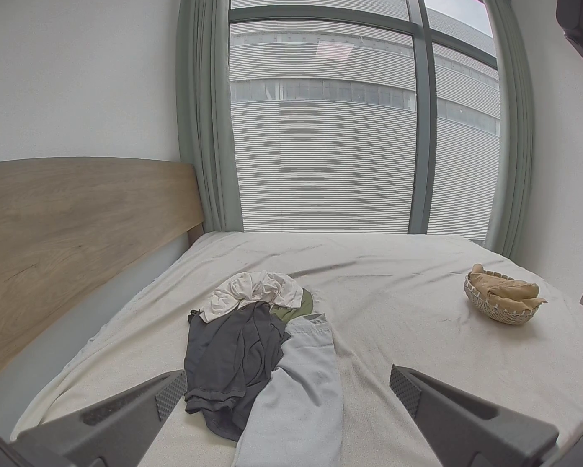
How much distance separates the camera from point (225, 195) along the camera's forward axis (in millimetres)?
1395

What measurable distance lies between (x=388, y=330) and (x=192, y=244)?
1209mm

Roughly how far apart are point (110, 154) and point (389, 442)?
3.752 ft

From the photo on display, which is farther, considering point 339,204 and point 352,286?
point 339,204

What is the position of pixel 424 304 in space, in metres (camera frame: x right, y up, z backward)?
(0.436, -0.219, -0.612)

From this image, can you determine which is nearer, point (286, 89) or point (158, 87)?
point (158, 87)

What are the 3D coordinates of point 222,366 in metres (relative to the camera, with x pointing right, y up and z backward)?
(-0.133, -0.250, -0.353)

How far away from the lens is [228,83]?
3.975 feet

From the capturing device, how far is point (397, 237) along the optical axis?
1407 millimetres

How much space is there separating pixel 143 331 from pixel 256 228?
1158mm

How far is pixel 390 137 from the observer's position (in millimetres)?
1483

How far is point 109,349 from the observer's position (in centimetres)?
36.0

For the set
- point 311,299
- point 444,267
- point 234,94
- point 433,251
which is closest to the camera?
point 311,299

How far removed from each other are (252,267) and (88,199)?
2.117 feet

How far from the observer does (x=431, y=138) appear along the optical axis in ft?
4.466

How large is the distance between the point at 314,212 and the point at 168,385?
153.3 centimetres

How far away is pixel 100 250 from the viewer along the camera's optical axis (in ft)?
1.726

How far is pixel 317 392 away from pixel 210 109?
1498 mm

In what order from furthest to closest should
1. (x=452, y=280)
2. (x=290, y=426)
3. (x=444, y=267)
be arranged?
(x=444, y=267)
(x=452, y=280)
(x=290, y=426)

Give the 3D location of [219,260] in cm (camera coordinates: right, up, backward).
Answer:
(-32.9, -11.9, -95.5)

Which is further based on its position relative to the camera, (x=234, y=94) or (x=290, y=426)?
(x=234, y=94)

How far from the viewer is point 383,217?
63.31 inches

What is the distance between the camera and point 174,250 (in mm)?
1064
